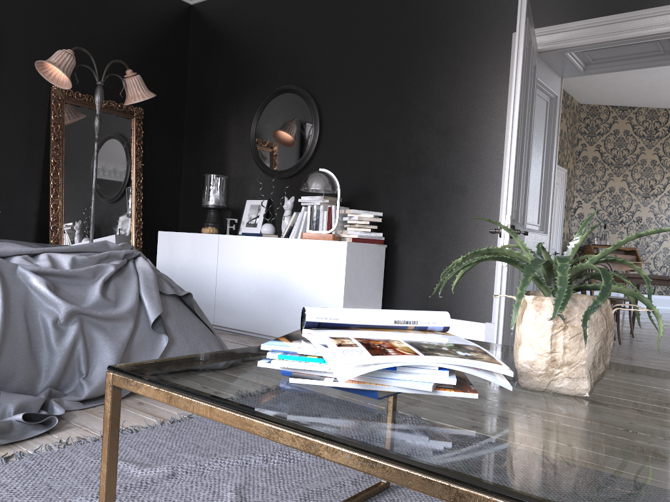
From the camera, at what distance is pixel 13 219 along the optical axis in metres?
5.30

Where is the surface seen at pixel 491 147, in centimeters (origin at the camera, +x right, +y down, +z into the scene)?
(120, -89, 446)

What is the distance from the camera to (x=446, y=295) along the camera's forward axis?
15.3 ft

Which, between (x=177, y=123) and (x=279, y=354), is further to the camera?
(x=177, y=123)

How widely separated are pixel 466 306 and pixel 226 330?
2.20 meters

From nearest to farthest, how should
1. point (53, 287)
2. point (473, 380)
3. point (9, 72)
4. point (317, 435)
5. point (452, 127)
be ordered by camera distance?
1. point (317, 435)
2. point (473, 380)
3. point (53, 287)
4. point (452, 127)
5. point (9, 72)

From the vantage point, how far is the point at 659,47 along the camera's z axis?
161 inches

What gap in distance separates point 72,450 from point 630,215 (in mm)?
11286

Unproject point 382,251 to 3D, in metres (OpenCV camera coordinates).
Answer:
(0.40, -0.09, 4.87)

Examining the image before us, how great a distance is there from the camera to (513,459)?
76cm

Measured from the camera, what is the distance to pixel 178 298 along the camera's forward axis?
11.5 feet

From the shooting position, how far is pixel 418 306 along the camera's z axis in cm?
482

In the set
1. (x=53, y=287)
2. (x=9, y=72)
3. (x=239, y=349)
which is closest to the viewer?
(x=239, y=349)

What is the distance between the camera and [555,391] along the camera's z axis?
3.77ft

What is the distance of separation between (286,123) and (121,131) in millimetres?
1785

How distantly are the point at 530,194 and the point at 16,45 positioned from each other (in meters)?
4.68

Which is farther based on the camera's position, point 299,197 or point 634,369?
point 299,197

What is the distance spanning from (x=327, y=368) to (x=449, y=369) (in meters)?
0.22

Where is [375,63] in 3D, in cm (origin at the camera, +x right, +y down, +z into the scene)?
(36, -176, 512)

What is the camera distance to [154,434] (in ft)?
7.91

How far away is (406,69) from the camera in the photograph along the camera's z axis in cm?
493

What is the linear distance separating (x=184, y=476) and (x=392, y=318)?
1.20 metres

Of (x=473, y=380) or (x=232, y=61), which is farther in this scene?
(x=232, y=61)
